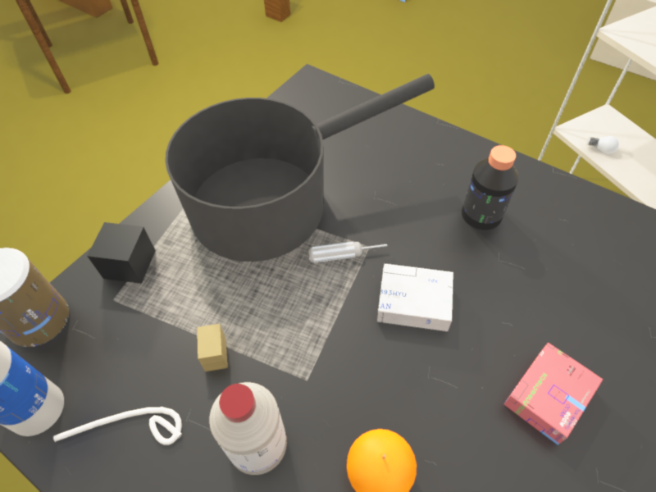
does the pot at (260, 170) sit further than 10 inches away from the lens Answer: yep
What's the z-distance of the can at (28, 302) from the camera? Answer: 22.2 inches
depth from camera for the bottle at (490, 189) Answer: 25.4 inches
